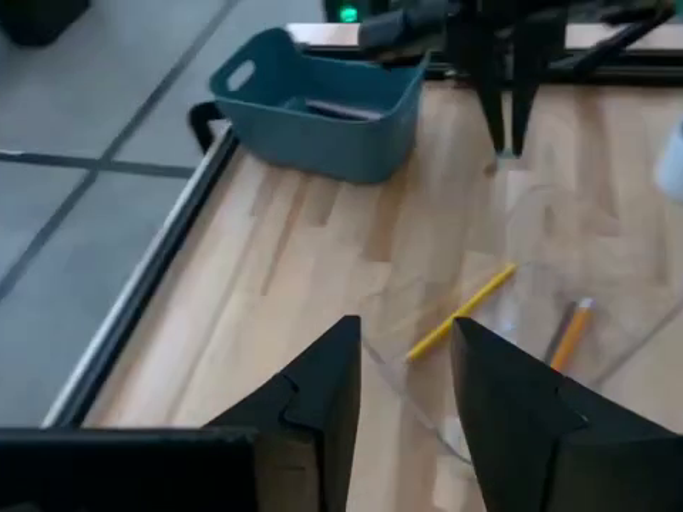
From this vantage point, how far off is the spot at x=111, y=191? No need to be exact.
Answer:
Approx. 7 ft.
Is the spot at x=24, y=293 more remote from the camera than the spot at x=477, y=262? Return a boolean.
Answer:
True
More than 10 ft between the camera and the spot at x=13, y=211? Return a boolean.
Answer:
False
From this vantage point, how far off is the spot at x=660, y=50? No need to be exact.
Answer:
Approx. 2 ft.
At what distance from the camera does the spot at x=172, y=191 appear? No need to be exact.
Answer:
Approx. 7 ft.
